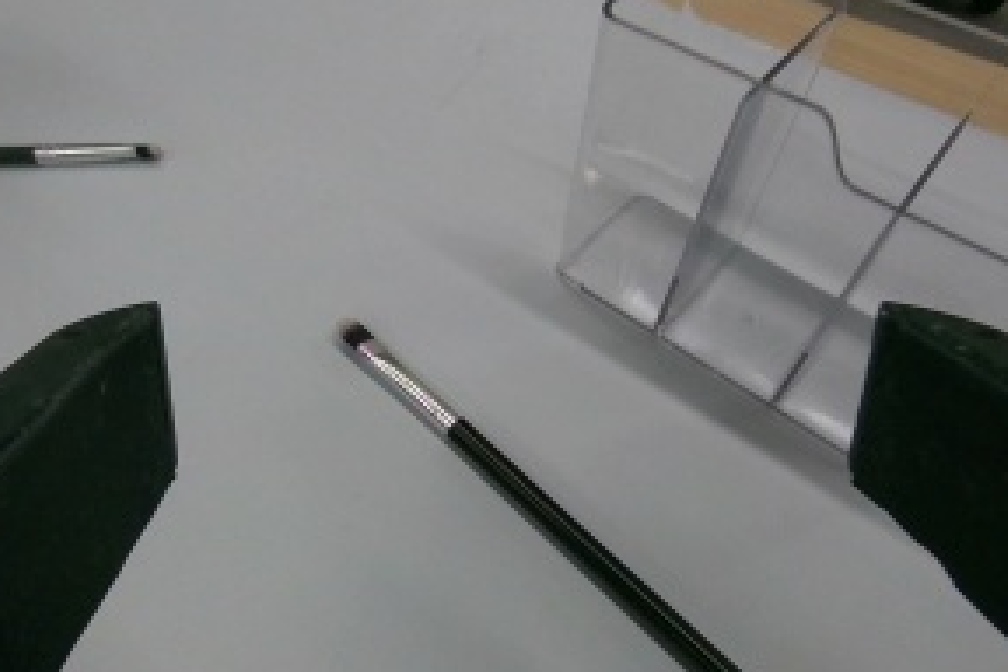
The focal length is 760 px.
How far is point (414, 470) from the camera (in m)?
0.218
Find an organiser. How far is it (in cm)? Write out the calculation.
Location: (901, 183)
Edges: (785, 409), (924, 12)
Size in pixels = √((924 - 785)² + (409 - 12)²) = 421 px
True size ≈ 11.4 cm
Distance from the camera = focal length × true size / size in pixels = 760 × 11.4 / 421 = 20.6 cm
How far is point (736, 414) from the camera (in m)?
0.232
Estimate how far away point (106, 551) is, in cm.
7.7
